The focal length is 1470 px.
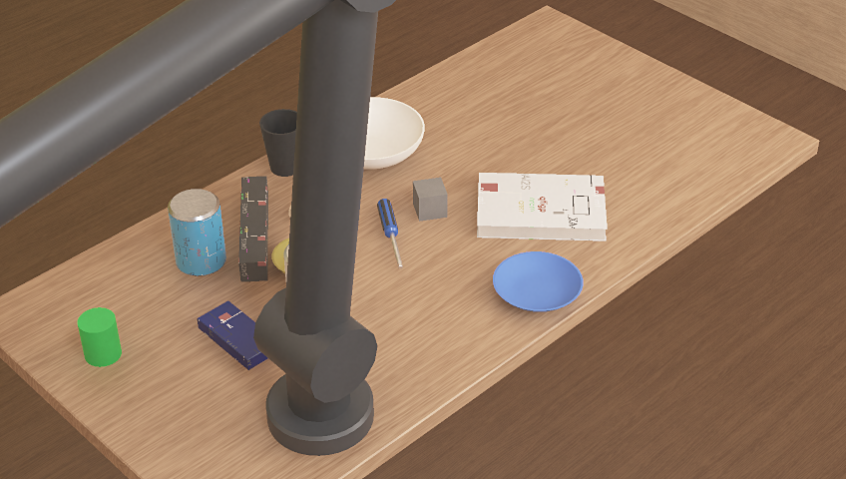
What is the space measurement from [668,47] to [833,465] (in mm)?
1655

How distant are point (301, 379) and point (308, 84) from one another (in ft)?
1.27

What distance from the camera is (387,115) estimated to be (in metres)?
2.41

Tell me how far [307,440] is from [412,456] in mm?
1301

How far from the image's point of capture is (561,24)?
8.754ft

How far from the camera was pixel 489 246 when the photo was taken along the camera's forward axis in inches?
85.90

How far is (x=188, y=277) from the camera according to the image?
2132 millimetres

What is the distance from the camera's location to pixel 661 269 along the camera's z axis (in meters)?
3.58

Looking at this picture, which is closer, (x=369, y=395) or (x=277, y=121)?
(x=369, y=395)

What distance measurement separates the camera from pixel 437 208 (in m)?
2.22

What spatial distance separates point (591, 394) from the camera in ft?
10.69

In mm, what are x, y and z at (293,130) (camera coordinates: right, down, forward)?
(-205, -173, 2320)

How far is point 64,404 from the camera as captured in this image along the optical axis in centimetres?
193.6

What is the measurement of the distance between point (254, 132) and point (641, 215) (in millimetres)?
1990

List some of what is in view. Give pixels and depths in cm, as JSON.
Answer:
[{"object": "book", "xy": [541, 207], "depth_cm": 221.7}, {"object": "can", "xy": [197, 232], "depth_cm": 207.7}]

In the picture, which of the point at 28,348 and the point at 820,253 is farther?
the point at 820,253

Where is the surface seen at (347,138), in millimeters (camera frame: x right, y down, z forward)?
(-83, -112, 1623)

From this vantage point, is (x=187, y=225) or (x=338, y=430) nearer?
(x=338, y=430)
